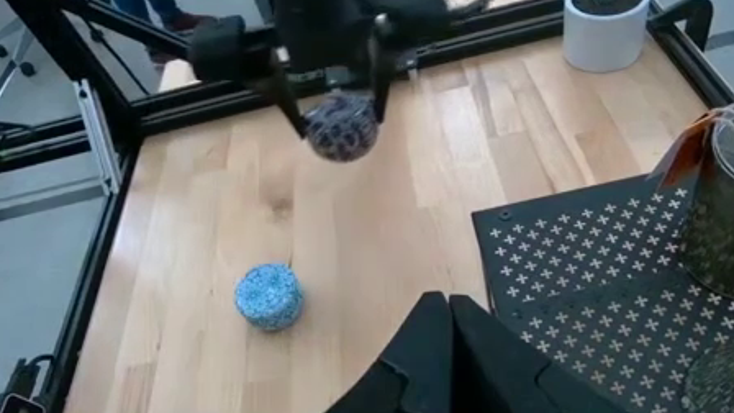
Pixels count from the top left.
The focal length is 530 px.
Given the point at column 651, row 231 and the point at column 420, row 112, return the one farther from the camera. Answer in a sentence.
That would be the point at column 420, row 112.

What's the depth of the point at column 695, row 353 in this frame? Answer in a sentence.
That's 0.279 m.

Depth to the point at column 423, row 313, please. Answer in a sentence.
I'd say 0.092 m.

From the camera, how far is the point at column 294, row 410? Tell me briefly.
0.462 m from the camera.

